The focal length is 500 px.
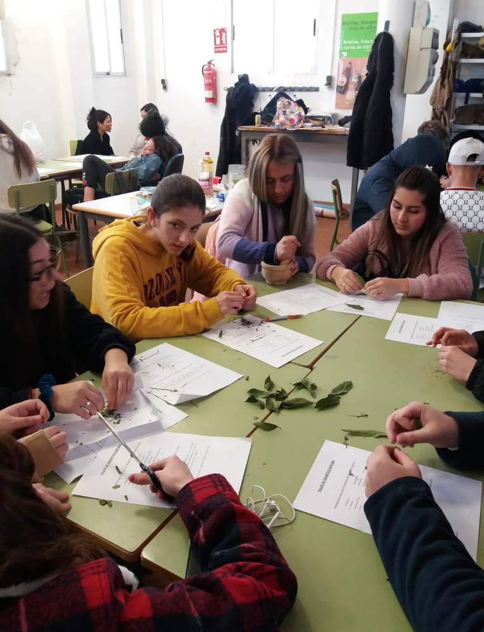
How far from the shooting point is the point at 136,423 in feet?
3.81

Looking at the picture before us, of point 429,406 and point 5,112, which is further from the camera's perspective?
point 5,112

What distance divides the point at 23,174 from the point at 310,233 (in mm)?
2640

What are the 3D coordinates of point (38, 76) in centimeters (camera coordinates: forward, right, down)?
(637, -258, -304)

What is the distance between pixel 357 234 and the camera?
2275 mm

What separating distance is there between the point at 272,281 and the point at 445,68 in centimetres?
443

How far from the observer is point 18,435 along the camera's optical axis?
1086 mm

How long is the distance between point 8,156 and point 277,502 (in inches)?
148

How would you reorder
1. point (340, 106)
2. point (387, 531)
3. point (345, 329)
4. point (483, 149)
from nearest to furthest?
point (387, 531) < point (345, 329) < point (483, 149) < point (340, 106)

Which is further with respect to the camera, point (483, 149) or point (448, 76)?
point (448, 76)

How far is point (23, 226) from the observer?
4.29ft

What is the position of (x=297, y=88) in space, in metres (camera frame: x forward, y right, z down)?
(6.59, 0.73, -2.99)

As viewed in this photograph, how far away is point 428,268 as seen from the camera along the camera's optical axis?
212cm

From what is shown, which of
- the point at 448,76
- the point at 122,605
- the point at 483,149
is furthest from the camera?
the point at 448,76

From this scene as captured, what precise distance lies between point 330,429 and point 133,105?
7.79m

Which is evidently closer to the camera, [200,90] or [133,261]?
[133,261]

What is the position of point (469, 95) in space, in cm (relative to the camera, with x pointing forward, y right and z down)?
(540, 245, -237)

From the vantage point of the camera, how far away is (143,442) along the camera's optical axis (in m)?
1.10

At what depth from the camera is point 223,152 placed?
6941 millimetres

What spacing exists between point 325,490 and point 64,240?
4.73m

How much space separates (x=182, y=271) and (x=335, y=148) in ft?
16.9

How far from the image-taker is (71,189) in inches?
215

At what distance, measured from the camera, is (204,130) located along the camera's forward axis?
302 inches
